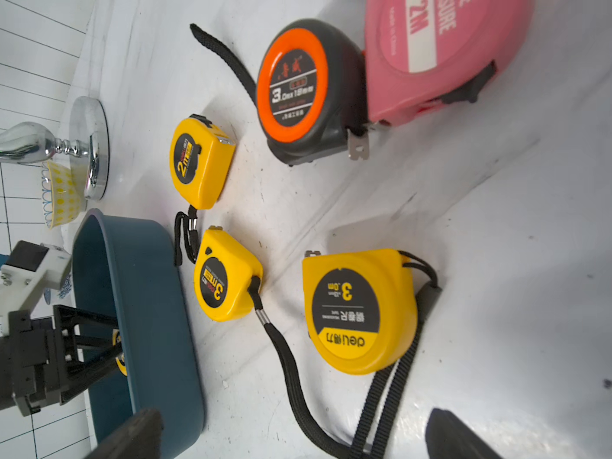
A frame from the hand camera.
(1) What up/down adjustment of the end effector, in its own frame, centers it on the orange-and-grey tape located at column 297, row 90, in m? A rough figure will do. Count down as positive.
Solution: -0.09
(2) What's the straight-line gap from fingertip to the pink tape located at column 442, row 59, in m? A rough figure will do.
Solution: 0.13
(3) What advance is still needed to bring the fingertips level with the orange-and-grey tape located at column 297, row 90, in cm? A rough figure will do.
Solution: 9
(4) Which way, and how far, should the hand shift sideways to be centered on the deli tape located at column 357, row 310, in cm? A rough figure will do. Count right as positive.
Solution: 3
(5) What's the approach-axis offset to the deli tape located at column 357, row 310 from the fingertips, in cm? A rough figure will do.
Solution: 5
